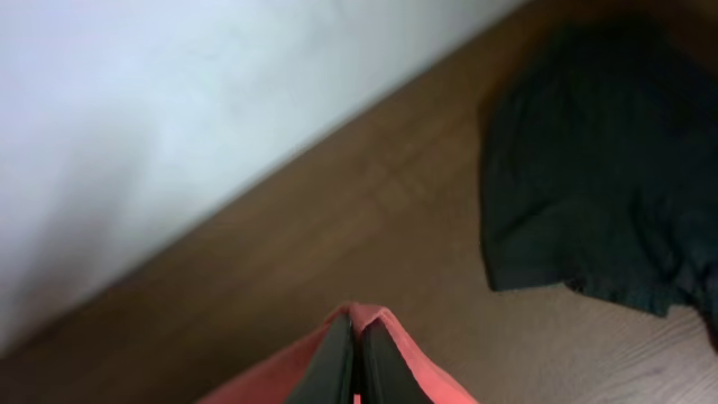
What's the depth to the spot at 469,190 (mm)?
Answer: 421 millimetres
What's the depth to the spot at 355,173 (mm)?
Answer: 453 millimetres
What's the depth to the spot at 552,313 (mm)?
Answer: 357 millimetres
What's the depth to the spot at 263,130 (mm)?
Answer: 425 millimetres
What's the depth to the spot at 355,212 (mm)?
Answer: 432 millimetres
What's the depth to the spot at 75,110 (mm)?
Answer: 287 millimetres
